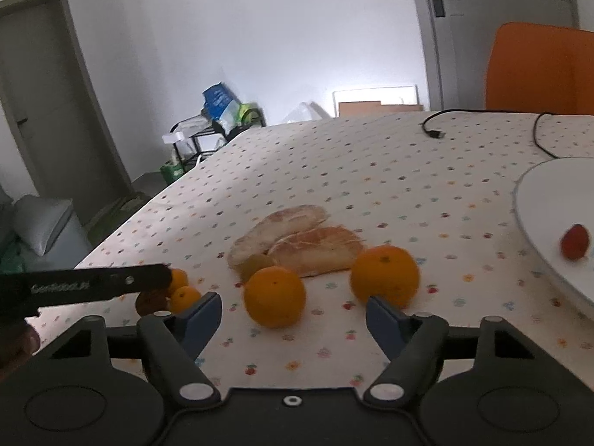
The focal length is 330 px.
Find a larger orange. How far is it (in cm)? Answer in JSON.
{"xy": [386, 272], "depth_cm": 17.9}
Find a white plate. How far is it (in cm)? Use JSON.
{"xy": [560, 193], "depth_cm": 20.2}
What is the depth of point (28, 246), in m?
1.27
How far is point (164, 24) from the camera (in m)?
1.81
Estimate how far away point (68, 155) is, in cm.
206.6
